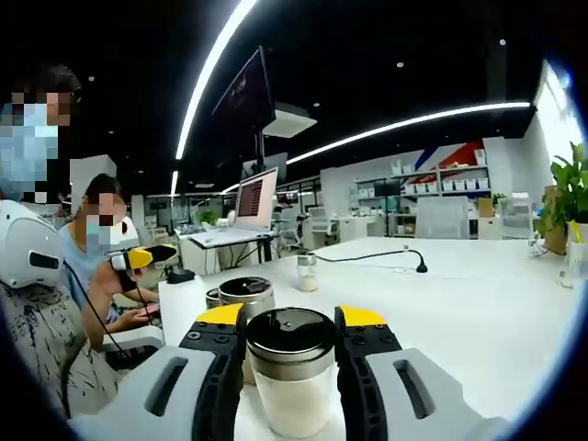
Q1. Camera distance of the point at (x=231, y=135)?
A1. 81 cm

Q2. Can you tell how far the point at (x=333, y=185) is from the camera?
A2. 536 cm

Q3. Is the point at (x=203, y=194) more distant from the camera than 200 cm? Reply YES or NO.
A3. YES

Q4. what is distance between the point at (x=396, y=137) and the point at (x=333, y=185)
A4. 224 cm

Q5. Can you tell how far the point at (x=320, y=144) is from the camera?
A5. 475 cm

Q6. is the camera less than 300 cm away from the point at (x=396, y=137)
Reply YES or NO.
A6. NO

